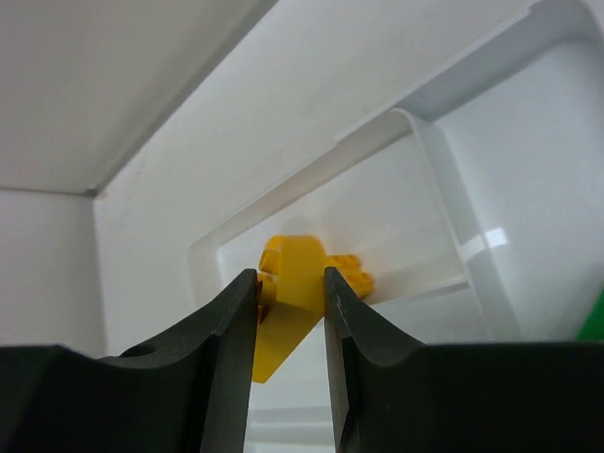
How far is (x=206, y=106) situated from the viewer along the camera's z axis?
0.42 metres

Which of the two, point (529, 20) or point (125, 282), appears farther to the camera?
point (125, 282)

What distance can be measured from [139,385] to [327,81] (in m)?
0.29

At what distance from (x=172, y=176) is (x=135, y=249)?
147mm

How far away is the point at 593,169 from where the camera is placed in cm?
17.7

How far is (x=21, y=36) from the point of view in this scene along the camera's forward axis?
0.35m

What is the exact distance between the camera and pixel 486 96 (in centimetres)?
21.2

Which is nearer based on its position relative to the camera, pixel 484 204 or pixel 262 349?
pixel 262 349

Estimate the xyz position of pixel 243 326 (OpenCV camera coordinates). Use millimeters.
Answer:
(-16, 27, 104)

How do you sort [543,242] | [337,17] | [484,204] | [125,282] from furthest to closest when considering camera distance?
[125,282] > [337,17] > [484,204] > [543,242]

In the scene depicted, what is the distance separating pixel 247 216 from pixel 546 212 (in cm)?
22.1

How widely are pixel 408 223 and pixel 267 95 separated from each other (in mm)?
188

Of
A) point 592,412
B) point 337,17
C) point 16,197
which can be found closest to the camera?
point 592,412

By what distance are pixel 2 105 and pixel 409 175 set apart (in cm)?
46.9

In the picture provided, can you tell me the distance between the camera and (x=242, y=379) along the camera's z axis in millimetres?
101

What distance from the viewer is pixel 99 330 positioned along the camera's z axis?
0.66m

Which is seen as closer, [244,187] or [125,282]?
[244,187]

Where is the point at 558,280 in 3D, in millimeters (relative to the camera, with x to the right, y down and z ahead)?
(126, 27, 186)

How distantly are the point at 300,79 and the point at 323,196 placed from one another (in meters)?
0.10

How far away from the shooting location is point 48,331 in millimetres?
651

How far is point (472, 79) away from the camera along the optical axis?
0.20 metres

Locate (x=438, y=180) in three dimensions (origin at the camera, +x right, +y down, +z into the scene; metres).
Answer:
(0.070, -0.024, 0.197)

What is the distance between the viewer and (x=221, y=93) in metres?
0.40
